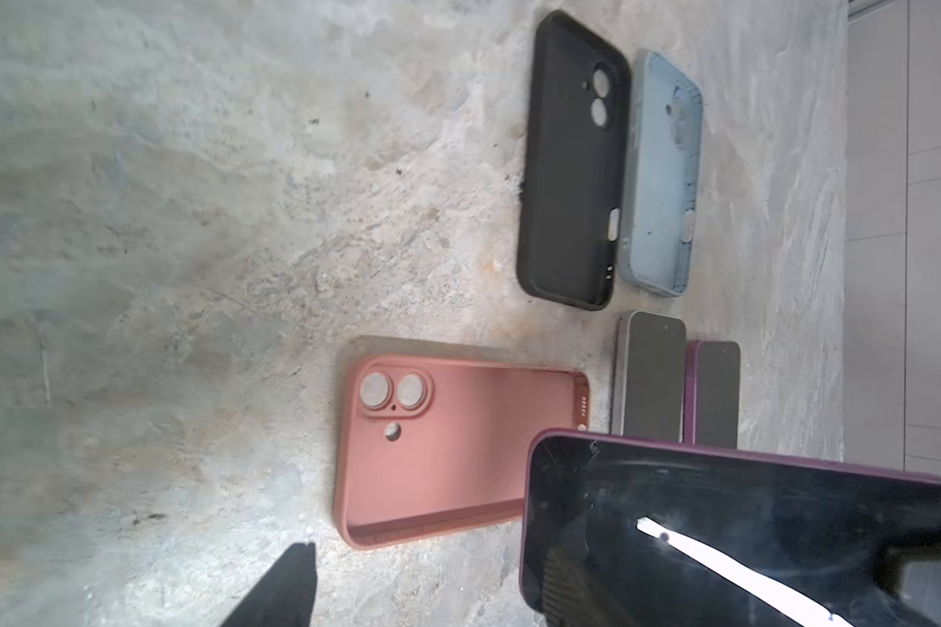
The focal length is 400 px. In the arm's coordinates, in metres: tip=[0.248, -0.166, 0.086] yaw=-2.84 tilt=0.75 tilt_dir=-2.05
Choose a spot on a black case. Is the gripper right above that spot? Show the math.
Black case: at (574, 159)
Spot straight below the gripper: (315, 475)
Gap right in the image ≈ 0.150 m
Gap up in the image ≈ 0.150 m
Image right, in the arm's axes = (cos(yaw), sin(yaw)) = (cos(-2.84), sin(-2.84)) = (-0.955, -0.297)
Image up, in the arm's axes = (-sin(yaw), cos(yaw)) = (0.297, -0.955)
Move = gap right × image right + gap up × image up = 0.150 × (-0.955, -0.297) + 0.150 × (0.297, -0.955) = (-0.099, -0.188) m
Goal = tip + move = (0.248, -0.166) + (-0.099, -0.188) = (0.149, -0.354) m
Distance to move = √((-0.099)² + (-0.188)²) = 0.212 m
Lined up (within 0.02 m)? 0.212 ≥ 0.02, so no
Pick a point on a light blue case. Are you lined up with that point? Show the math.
Light blue case: at (659, 202)
Spot straight below the gripper: (315, 475)
Gap right in the image ≈ 0.245 m
Gap up in the image ≈ 0.144 m
Image right, in the arm's axes = (cos(yaw), sin(yaw)) = (cos(-2.84), sin(-2.84)) = (-0.955, -0.297)
Image up, in the arm's axes = (-sin(yaw), cos(yaw)) = (0.297, -0.955)
Move = gap right × image right + gap up × image up = 0.245 × (-0.955, -0.297) + 0.144 × (0.297, -0.955) = (-0.191, -0.210) m
Goal = tip + move = (0.248, -0.166) + (-0.191, -0.210) = (0.057, -0.376) m
Distance to move = √((-0.191)² + (-0.210)²) = 0.284 m
Lined up (within 0.02 m)? 0.284 ≥ 0.02, so no
